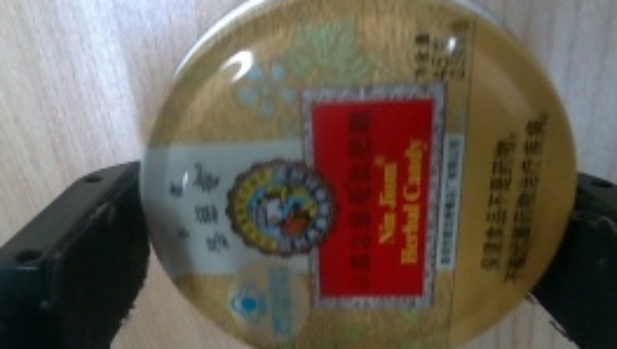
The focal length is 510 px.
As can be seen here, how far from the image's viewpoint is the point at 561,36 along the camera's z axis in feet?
0.31

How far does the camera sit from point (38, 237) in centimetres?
6.6

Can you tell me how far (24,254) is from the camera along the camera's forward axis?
2.48 inches

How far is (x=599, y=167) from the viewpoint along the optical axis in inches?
4.17

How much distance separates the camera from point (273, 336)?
82 millimetres

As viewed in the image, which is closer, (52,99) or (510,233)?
(510,233)

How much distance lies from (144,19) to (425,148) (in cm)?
5.8

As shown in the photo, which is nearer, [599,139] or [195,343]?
[599,139]

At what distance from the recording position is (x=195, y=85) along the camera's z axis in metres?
0.07

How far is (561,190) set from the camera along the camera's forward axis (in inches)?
2.93

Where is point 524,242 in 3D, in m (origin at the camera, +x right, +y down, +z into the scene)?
(0.032, 0.010, 0.076)

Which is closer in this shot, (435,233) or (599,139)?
(435,233)

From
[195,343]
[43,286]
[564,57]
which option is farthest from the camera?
[195,343]

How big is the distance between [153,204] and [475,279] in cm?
5.0

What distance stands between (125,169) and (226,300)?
0.04 m

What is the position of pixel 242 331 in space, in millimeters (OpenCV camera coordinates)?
(-11, 25, 82)

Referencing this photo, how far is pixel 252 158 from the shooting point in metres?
0.07

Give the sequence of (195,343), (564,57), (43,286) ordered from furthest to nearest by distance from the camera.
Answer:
(195,343)
(564,57)
(43,286)

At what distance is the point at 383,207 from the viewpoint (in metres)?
0.07

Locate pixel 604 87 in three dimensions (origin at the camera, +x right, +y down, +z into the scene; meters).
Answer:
(0.056, -0.016, 0.098)
